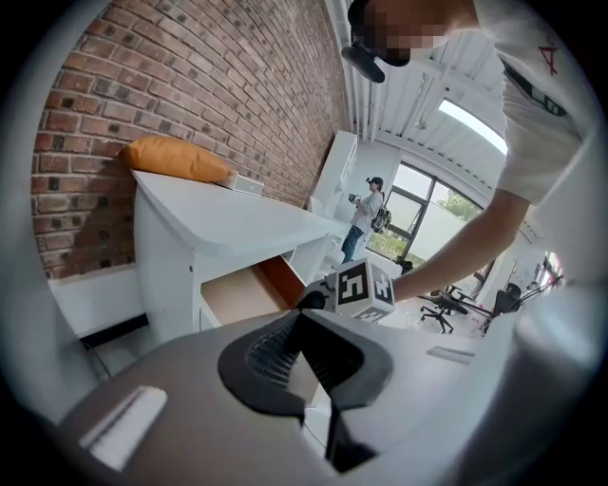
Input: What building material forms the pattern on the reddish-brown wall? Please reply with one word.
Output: Brick
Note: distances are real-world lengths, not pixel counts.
Input: How far is the spot at 409,240 away from the spot at 338,176? Answer in a sentence.
Output: It comes to 2.55 metres.
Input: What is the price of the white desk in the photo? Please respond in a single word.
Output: Unknown
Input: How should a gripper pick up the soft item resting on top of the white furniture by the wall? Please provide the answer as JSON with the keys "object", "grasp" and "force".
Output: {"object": "cushion", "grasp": "pinch a fold of fabric near one end", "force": "gentle to moderate"}
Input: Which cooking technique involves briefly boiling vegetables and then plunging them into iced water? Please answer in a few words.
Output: Blanching and shocking
